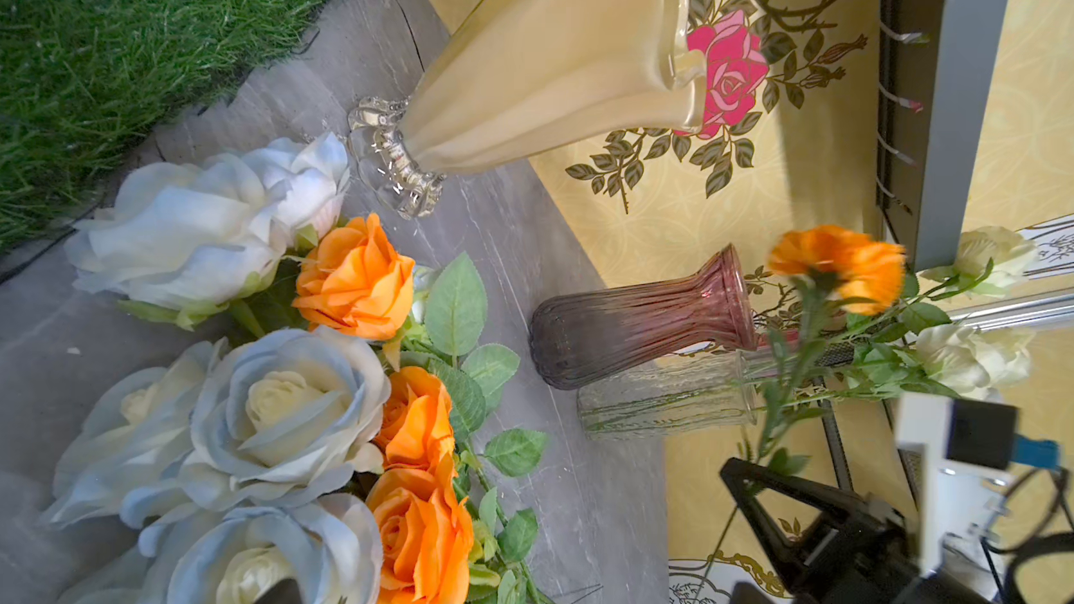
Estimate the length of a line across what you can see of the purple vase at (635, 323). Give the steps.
Actual span ≈ 21.7 cm
Opposite edges: (530, 350), (746, 296)
Span in pixels = √((746 − 530)² + (350 − 296)²) = 223 px
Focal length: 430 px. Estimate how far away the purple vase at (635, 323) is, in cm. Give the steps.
Depth = focal length × actual span / span in pixels = 430 × 21.7 / 223 = 41.8 cm
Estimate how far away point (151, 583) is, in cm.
14.4
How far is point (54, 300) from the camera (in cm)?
17.5
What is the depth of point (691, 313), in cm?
40.7
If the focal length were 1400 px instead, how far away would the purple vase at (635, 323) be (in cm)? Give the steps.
Depth = focal length × actual span / span in pixels = 1400 × 21.7 / 223 = 136.2 cm
